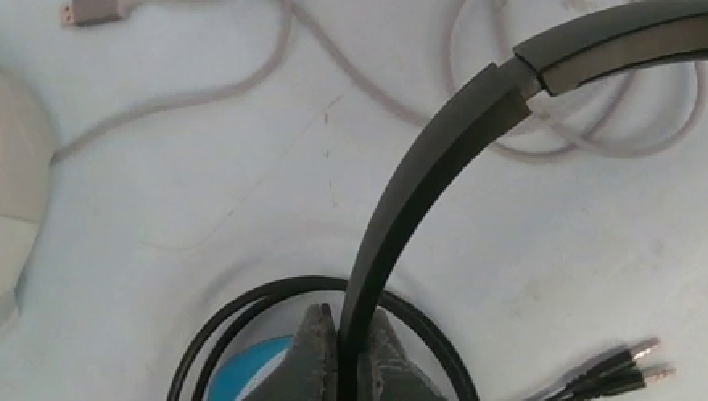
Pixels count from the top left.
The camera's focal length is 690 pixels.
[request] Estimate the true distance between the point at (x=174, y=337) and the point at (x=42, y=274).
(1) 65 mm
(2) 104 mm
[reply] (2) 104 mm
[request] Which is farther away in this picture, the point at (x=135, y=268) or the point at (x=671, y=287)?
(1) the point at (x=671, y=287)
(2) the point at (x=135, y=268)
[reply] (2) the point at (x=135, y=268)
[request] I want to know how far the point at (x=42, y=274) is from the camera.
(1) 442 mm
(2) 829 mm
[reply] (1) 442 mm
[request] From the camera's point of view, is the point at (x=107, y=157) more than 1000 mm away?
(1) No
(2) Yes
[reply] (1) No
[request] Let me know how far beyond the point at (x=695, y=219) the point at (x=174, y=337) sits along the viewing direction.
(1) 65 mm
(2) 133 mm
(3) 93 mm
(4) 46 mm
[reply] (3) 93 mm
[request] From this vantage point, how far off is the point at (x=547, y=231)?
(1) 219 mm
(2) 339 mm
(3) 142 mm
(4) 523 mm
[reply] (2) 339 mm
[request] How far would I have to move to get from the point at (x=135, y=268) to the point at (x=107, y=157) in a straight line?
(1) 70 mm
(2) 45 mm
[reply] (1) 70 mm
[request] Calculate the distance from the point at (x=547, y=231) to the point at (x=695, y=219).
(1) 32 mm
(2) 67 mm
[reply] (2) 67 mm
